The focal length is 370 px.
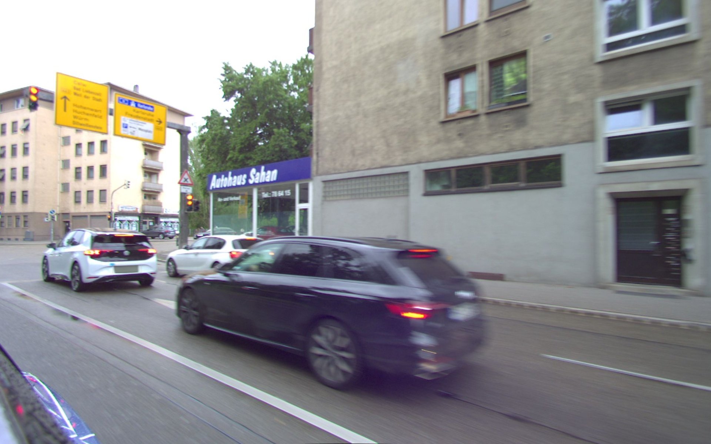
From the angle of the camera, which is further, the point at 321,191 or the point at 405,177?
the point at 321,191

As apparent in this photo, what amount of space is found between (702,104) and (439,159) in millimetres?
6283

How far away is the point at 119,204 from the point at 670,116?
49.7m

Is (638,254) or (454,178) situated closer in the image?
(638,254)

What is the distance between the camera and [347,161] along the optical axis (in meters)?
14.6

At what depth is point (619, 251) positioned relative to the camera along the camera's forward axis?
9.31 m

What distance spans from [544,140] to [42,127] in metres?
55.7

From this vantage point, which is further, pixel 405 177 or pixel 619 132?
pixel 405 177

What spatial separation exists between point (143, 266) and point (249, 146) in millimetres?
19335

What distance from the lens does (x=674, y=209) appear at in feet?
28.7

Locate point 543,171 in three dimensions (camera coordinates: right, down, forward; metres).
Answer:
(7.13, -1.79, 13.62)

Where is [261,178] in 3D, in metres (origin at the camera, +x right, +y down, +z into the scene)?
(-4.23, -1.99, 17.74)

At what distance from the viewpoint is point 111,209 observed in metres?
43.2

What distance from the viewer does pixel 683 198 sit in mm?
8605

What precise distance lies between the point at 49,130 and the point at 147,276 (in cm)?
4978

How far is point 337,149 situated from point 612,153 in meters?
9.18

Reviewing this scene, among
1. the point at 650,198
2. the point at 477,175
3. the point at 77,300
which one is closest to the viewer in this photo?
the point at 77,300

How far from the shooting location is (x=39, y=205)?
146ft

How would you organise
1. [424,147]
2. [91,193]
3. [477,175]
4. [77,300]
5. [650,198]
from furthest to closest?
[91,193], [477,175], [424,147], [650,198], [77,300]

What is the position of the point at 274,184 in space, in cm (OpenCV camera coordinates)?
(-355, -164, 1740)

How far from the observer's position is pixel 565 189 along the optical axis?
9.84 m

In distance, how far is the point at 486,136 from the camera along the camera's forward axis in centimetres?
1121

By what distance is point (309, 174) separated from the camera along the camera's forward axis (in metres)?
15.8
